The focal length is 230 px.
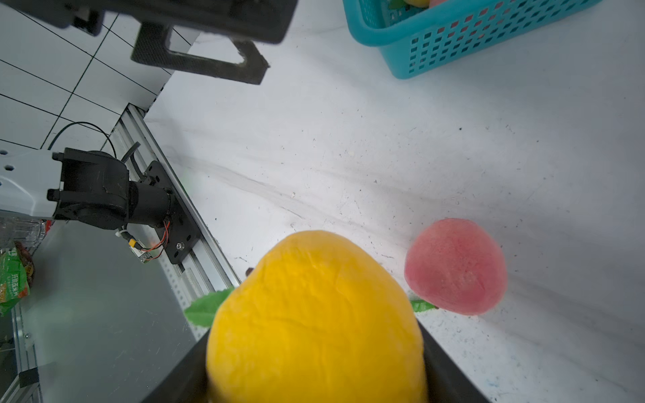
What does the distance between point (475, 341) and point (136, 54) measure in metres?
0.335

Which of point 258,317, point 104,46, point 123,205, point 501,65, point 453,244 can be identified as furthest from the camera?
point 104,46

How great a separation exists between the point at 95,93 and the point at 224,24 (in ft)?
2.048

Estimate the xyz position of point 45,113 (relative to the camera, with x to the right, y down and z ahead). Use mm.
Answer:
(-530, -163, 445)

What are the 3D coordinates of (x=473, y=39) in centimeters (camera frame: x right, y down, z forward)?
(15.8, -14.9, 22.2)

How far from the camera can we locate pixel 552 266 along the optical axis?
194mm

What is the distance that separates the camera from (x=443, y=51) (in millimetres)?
235

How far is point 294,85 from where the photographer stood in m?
0.347

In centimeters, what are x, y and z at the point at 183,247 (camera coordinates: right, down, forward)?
(-20.9, 6.9, 36.2)

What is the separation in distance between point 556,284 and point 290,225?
265 millimetres

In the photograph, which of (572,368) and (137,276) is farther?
(137,276)

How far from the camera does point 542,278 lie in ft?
0.641

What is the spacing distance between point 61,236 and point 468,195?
834mm

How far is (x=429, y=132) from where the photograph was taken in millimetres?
255

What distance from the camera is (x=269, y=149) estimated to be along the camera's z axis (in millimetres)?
342

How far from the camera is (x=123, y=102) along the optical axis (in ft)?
1.727

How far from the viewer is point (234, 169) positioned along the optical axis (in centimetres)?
36.4

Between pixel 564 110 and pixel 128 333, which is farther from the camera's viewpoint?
pixel 128 333

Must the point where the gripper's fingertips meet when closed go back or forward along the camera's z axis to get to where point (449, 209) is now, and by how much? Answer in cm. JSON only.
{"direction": "forward", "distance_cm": 13.8}

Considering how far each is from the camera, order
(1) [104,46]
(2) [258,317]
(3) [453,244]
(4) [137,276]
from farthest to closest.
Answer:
(1) [104,46] → (4) [137,276] → (3) [453,244] → (2) [258,317]

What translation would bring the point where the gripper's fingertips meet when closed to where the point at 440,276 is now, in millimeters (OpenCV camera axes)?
(95, 2, 74)

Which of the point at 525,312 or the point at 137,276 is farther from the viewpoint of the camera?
the point at 137,276

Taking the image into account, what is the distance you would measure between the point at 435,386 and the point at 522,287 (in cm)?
20.8

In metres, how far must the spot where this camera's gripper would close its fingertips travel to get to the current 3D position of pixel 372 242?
0.175

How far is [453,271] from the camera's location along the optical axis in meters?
0.166

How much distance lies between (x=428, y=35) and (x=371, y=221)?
0.175 metres

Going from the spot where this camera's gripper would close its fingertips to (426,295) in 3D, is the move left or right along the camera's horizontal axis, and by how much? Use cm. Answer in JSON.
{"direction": "right", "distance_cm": 9.0}
